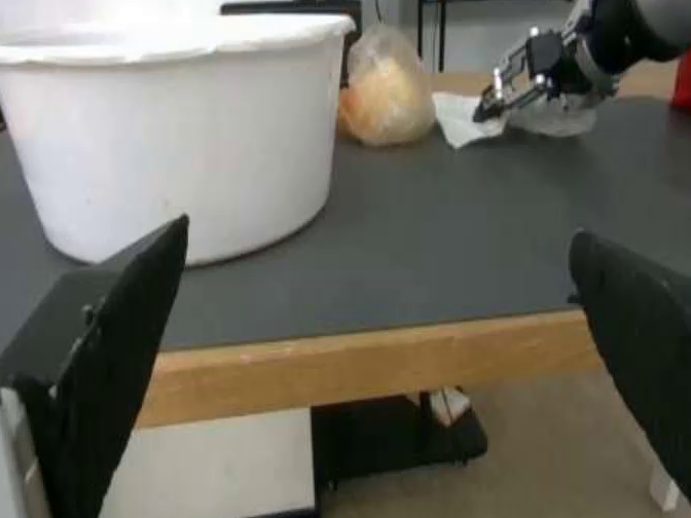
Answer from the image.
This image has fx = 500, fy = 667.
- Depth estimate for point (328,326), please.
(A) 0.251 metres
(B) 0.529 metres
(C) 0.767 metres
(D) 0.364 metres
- A
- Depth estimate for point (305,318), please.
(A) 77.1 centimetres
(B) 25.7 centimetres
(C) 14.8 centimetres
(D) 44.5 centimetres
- B
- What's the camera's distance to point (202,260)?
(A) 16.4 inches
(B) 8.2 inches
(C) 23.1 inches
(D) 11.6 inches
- D
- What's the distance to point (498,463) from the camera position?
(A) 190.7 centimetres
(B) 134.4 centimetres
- B
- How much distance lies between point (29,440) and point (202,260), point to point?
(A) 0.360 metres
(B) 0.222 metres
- B
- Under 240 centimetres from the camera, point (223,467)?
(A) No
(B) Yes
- B
